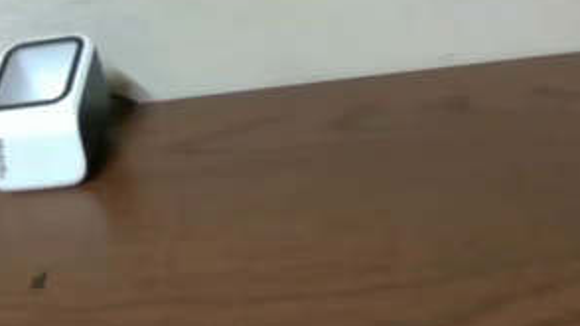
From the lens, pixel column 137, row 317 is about 14 inches away.
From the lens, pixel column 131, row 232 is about 17 inches away.
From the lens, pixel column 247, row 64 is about 24 inches away.
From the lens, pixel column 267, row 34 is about 23 inches away.
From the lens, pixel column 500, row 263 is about 14 inches away.
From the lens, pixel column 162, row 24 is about 23 inches away.
